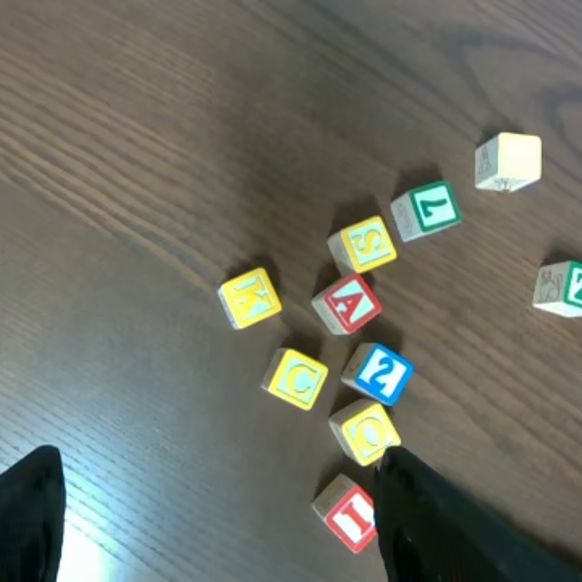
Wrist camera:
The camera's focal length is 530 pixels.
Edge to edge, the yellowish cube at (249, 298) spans 0.033 meters.
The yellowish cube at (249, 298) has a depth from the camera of 0.329 meters.
